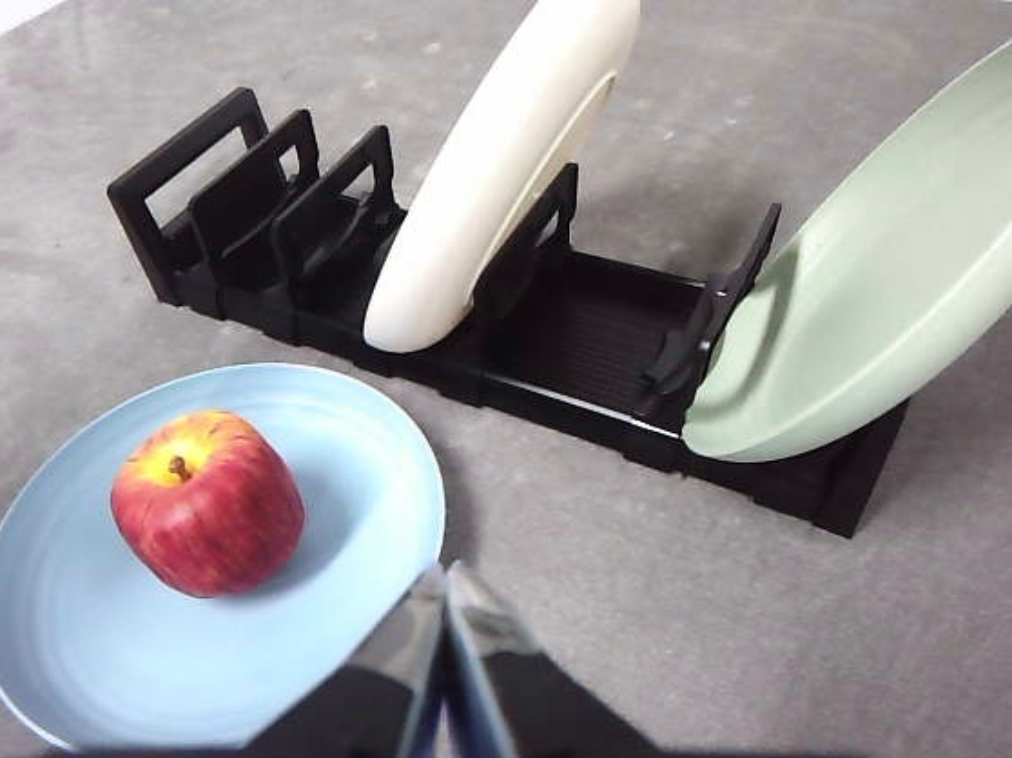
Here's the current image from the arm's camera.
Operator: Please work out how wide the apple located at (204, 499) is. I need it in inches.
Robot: Approximately 2.6 in
